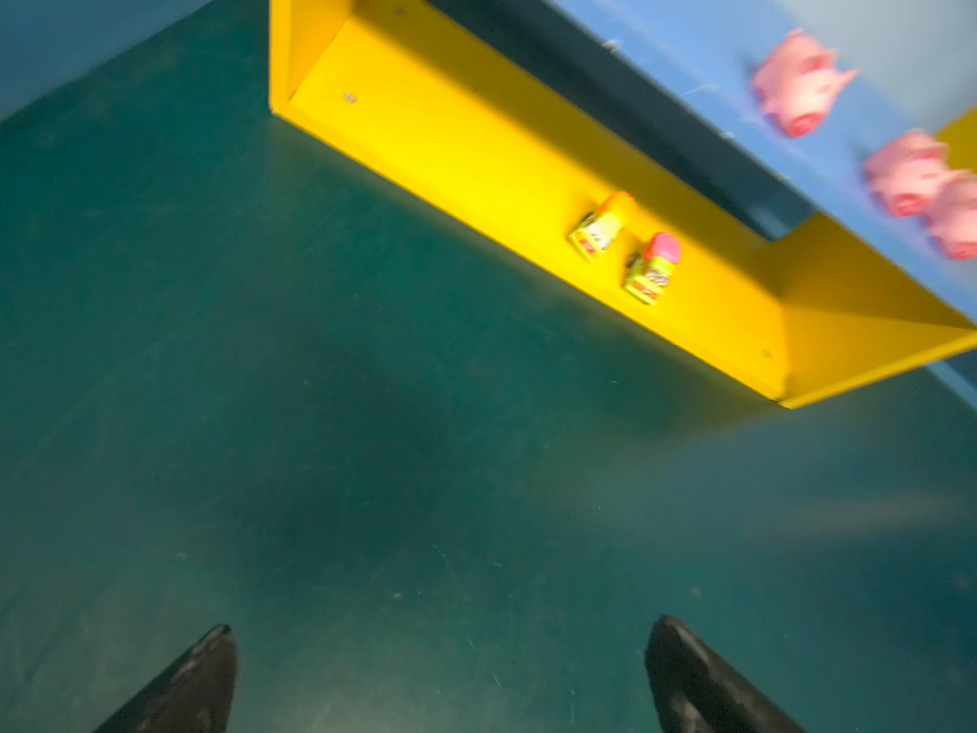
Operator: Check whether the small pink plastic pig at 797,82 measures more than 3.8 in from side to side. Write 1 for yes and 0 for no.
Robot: 0
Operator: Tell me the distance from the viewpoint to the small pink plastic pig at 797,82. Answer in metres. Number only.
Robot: 0.210
